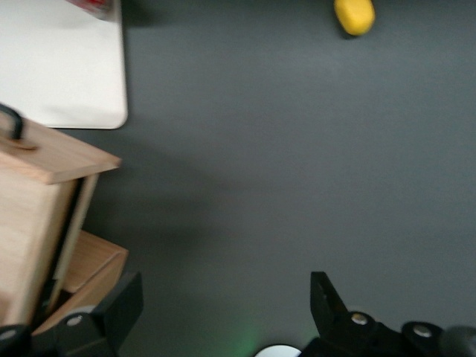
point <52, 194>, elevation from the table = 11.0 in
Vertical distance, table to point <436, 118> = 0.0 in
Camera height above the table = 22.9 in
